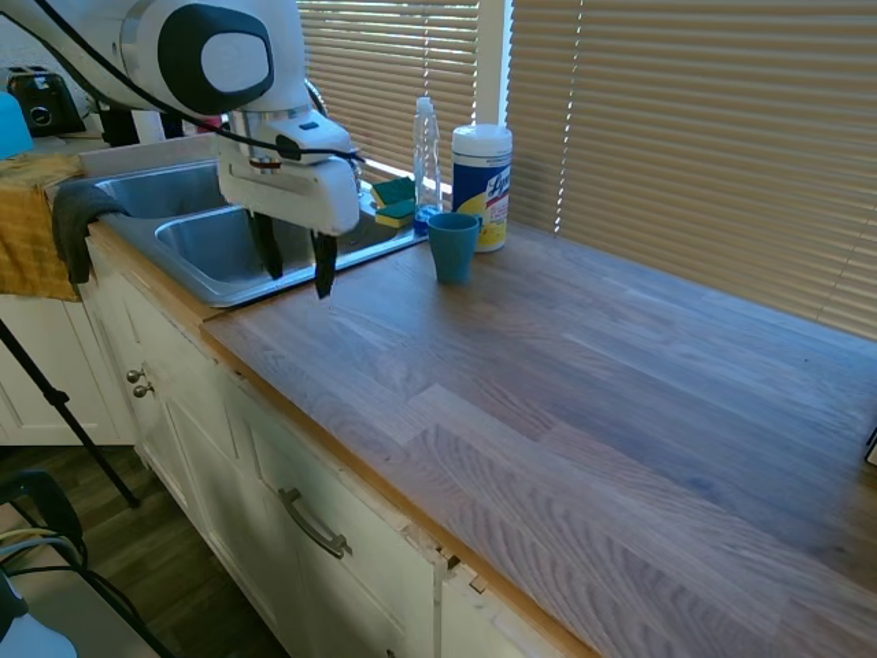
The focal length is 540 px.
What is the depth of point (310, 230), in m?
0.609
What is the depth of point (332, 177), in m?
0.548
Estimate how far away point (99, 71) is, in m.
0.472
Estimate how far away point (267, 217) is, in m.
0.661
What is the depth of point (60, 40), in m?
0.459
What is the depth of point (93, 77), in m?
0.480
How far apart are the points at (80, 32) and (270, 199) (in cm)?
21.8
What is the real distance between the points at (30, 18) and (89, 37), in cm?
4.0
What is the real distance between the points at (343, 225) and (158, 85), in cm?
20.2
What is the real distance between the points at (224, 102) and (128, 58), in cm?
7.9
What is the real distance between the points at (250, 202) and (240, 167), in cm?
3.9
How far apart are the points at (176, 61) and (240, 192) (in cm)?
22.0
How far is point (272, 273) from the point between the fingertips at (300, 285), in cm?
4.2
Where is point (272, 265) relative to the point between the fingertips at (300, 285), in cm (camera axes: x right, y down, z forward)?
-3.7, -2.6, 0.3
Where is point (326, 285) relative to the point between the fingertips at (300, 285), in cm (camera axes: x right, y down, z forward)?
4.0, 0.3, -3.4
